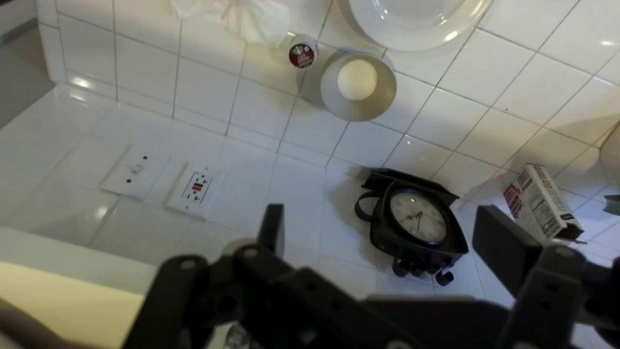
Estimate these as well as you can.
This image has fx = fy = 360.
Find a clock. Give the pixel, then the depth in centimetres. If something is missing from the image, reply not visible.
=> (419, 218), 68.6 centimetres
